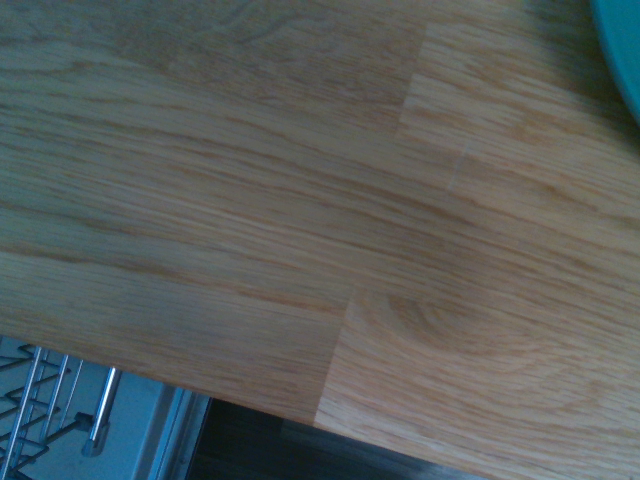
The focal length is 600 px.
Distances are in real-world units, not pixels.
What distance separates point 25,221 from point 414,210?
129 mm

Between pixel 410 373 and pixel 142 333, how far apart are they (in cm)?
9.0

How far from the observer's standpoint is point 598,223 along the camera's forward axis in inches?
8.01

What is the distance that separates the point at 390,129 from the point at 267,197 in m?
0.047

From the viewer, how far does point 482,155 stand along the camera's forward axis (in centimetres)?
20.4

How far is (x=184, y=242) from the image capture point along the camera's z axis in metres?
0.203

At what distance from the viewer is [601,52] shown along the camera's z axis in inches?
8.07

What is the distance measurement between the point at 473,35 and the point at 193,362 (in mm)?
144

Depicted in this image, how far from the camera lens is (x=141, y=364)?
0.202 m

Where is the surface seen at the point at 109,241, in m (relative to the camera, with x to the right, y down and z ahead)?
(-0.070, 0.002, 0.203)

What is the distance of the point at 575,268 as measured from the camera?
20.3 centimetres

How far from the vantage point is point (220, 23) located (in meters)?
0.208

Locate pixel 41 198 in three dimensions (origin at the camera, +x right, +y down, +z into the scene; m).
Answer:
(-0.093, -0.012, 0.203)

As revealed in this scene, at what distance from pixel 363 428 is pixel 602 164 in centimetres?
11.8

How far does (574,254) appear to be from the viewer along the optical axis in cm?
20.3

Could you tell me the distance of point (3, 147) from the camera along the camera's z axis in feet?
0.675

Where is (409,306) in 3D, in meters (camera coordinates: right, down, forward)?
(0.029, 0.024, 0.202)

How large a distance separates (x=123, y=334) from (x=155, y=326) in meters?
0.011
